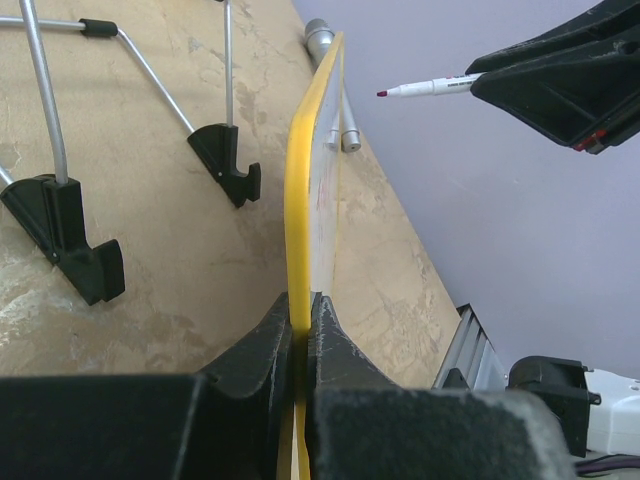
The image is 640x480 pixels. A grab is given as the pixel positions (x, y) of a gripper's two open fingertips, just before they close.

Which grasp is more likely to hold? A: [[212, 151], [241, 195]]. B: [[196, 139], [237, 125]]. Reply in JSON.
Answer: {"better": "B", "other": "too_narrow"}

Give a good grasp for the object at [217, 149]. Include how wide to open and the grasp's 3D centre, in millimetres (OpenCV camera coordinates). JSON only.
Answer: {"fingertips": [[206, 179], [238, 149]], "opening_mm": 61, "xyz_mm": [-85, -67, 324]}

